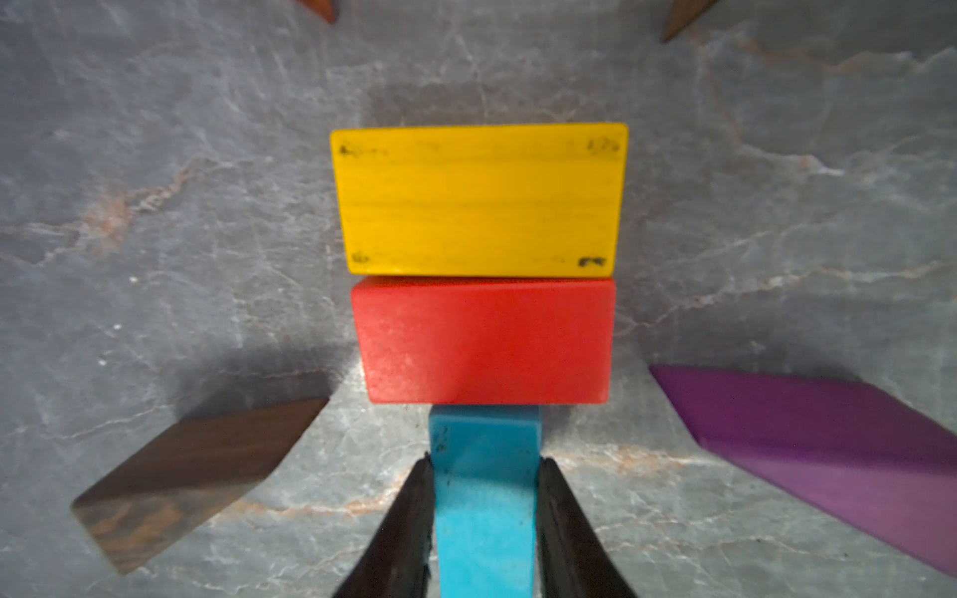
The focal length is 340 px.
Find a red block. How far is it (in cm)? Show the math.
Pixel: (460, 341)
Edges: (358, 339), (611, 342)
Size in pixels = √((611 − 358)² + (342 − 339)²) = 253 px
True size ≈ 6.0 cm
Depth = focal length × true size ÷ size in pixels = 340 × 6.0 ÷ 253 = 8.1 cm
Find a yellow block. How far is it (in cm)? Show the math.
Pixel: (460, 200)
Edges: (339, 200), (620, 200)
Size in pixels = 620 − 339 = 281 px
True size ≈ 6.0 cm
Depth = focal length × true size ÷ size in pixels = 340 × 6.0 ÷ 281 = 7.3 cm
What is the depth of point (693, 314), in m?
0.089
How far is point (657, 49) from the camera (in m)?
0.073
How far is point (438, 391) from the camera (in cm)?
8.4
